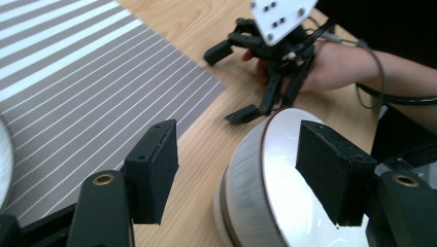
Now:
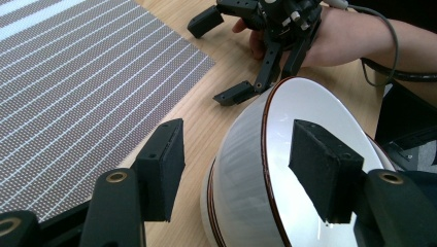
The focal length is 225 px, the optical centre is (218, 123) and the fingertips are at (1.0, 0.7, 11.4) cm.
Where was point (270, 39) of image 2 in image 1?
[272, 70]
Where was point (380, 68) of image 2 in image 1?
[373, 92]
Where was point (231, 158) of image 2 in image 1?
[239, 167]
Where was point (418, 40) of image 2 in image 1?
[403, 69]
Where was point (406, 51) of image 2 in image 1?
[392, 79]
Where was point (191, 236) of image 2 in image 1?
[204, 234]
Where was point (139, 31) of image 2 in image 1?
[163, 60]
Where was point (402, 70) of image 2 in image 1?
[391, 94]
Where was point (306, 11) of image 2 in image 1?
[301, 51]
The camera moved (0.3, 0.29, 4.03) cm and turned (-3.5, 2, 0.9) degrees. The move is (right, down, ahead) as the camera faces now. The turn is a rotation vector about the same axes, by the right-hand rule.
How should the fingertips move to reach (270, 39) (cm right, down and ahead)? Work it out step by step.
Match in image 1: (272, 70)
Lens distortion: small
Without the rotation = (272, 70) rotated by (3.5, -2, -0.9) degrees = (264, 55)
Parallax in y = 55 − 39 = 16 px
Pixels from centre = 55 − 123 = -68 px
Depth = (focal length × move down − pixels from centre × move ahead) ÷ parallax = (225 × 0.29 − (-68) × 4.03) ÷ 16 = (65.25 − (-274.04)) ÷ 16 = 339.29 ÷ 16 = 21.2 cm
Right of the camera = (x − centre x) × depth ÷ focal length = (270 − 218) × 21.2 ÷ 225 = 4.9 cm
Down from the camera = (y − centre y) × depth ÷ focal length = (39 − 123) × 21.2 ÷ 225 = -7.9 cm
From the fingertips = (right, down, depth) − fingertips = (4.9, -7.9, 21.2) − (1.0, 0.7, 11.4) = (3.9, -8.6, 9.8) cm
Is that point where the fingertips would close? no
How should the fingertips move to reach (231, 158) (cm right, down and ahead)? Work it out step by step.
Match in image 1: (239, 167)
Lens distortion: small
Without the rotation = (239, 167) rotated by (3.5, -2, -0.9) degrees = (232, 153)
Parallax in y = 153 − 158 = -5 px, too small to triangulate
Depth by eye ≈ 11.1 cm
Right of the camera = (x − centre x) × depth ÷ focal length = (231 − 218) × 11.1 ÷ 225 = 0.6 cm
Down from the camera = (y − centre y) × depth ÷ focal length = (158 − 123) × 11.1 ÷ 225 = 1.7 cm
From the fingertips = (right, down, depth) − fingertips = (0.6, 1.7, 11.1) − (1.0, 0.7, 11.4) = (-0.4, 1.0, -0.3) cm
Is that point where the fingertips would close? yes
